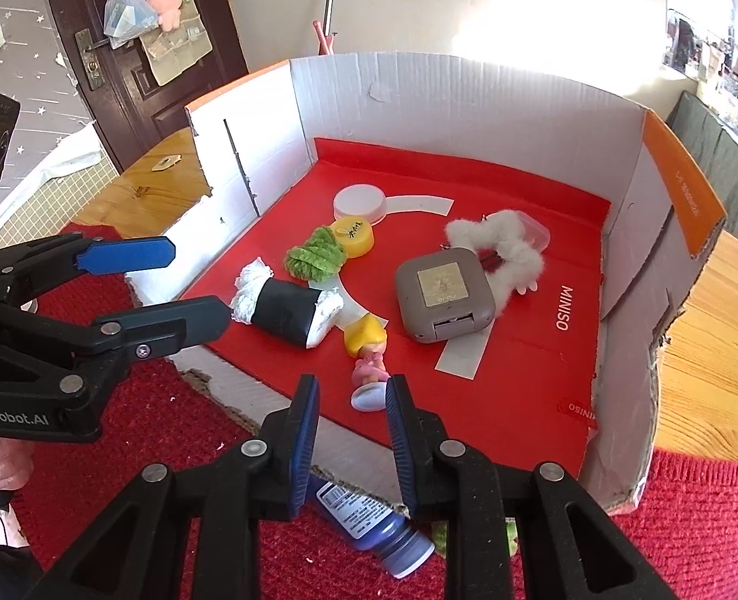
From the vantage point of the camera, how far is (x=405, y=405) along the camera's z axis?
0.10m

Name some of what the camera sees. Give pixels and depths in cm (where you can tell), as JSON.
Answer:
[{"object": "red knitted cloth", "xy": [701, 522]}, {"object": "cardboard box", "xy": [433, 93], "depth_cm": 20.4}, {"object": "green scrunchie", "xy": [312, 256], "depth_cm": 18.9}, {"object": "wooden table", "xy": [717, 334]}, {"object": "blue bottle", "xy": [374, 522], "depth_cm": 10.1}, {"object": "black-and-white sushi roll toy", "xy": [288, 313], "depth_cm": 16.7}]

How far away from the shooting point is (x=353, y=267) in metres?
0.21

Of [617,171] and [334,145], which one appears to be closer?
[617,171]

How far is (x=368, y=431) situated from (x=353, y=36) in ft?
4.53

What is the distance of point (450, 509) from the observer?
63mm

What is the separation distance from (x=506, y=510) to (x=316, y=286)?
166mm

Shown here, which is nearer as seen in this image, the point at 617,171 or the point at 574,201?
the point at 617,171

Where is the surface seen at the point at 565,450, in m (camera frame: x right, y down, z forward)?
(0.089, 0.067, 0.118)

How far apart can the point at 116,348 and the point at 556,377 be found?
188 mm

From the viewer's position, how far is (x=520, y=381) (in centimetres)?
14.9

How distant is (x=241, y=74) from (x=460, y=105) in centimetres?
161.1

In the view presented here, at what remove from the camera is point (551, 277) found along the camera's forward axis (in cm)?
18.8

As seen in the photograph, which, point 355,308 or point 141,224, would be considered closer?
point 355,308

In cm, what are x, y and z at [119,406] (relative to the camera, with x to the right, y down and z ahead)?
(-16.4, 7.1, 16.4)

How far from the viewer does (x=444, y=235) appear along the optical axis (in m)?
0.22

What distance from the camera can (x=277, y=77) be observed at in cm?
21.6

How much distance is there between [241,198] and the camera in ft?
0.79
